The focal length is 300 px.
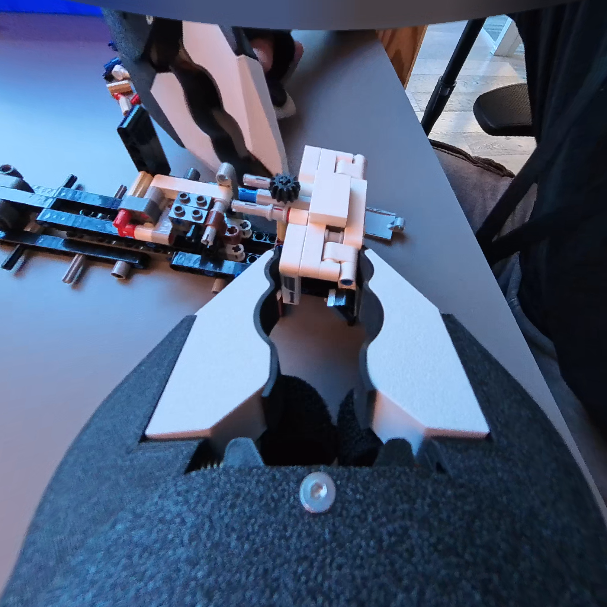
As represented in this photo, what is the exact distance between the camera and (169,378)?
0.08 m

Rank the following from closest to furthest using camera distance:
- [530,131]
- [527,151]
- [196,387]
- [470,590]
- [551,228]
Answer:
[470,590] → [196,387] → [551,228] → [530,131] → [527,151]

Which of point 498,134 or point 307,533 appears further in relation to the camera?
point 498,134

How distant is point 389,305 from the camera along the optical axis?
0.320 feet

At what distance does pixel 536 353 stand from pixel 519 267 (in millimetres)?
79

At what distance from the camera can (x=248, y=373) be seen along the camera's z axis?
7.8 cm

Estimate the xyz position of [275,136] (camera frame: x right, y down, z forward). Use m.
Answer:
(-0.015, -0.092, 0.159)

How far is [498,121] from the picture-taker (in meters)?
0.34

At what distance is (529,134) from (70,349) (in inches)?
19.81

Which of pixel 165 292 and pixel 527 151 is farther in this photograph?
pixel 527 151

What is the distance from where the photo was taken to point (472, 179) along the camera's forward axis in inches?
14.43

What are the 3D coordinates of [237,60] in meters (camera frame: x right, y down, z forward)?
(-0.032, -0.121, 0.143)

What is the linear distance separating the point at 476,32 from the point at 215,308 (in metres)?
0.65

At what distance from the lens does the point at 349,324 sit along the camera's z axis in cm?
17.1

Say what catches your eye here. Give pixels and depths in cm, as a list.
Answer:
- loose black brick (142, 139): 13.8 cm
- white block (329, 221): 12.2 cm
- long black Lego chassis (82, 221): 16.8 cm
- grey table (63, 352): 16.1 cm
- chair (503, 112): 34.6 cm
- black gear (283, 188): 11.9 cm

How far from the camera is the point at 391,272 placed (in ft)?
0.37

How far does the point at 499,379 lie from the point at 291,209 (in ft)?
0.32

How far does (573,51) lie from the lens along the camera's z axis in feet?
0.56
